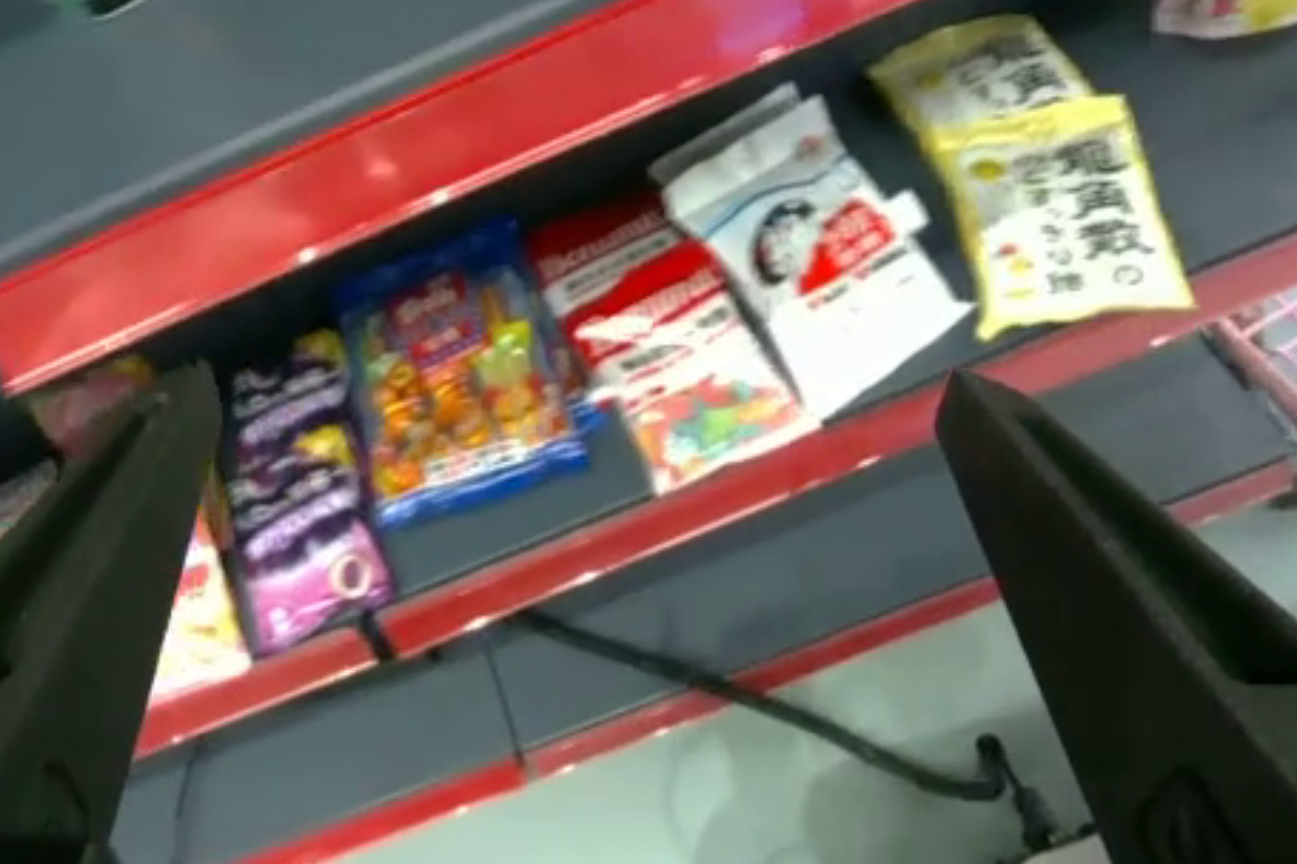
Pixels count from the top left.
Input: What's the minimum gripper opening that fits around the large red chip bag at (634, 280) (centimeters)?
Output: 11 cm
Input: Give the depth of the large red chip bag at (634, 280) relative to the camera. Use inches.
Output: 28 in
